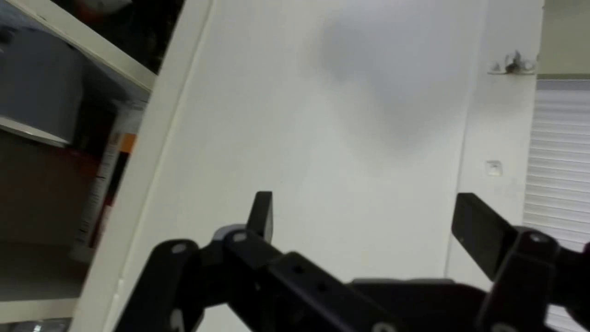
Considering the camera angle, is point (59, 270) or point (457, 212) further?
point (59, 270)

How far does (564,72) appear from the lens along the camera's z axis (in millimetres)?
777

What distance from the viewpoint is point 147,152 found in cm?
42.4

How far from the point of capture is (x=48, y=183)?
1.986ft

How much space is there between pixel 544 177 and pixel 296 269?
2.725 feet

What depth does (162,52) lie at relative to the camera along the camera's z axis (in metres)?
0.539

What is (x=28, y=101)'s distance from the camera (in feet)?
1.125

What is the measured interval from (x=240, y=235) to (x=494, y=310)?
0.075m

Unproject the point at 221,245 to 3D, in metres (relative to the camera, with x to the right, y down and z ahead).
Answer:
(-0.025, 0.026, 0.113)

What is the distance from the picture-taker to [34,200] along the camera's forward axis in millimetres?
594

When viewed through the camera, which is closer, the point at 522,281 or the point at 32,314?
the point at 522,281

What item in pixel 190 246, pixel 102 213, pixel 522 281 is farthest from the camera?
pixel 102 213

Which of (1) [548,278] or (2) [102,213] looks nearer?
(1) [548,278]

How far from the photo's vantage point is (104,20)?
1.627 ft

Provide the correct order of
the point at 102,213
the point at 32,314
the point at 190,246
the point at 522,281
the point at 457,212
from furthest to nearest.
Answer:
the point at 102,213
the point at 32,314
the point at 457,212
the point at 190,246
the point at 522,281

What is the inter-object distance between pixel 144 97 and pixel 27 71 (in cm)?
14.2

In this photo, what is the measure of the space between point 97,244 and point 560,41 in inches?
40.86

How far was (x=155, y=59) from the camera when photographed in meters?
0.533

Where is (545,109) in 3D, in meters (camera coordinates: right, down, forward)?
(0.564, -0.131, 0.772)

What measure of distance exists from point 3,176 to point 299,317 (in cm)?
67.4

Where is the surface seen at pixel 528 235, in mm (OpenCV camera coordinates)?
(79, 24, 116)

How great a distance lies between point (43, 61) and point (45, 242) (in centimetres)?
41.4

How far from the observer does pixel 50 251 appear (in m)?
0.583
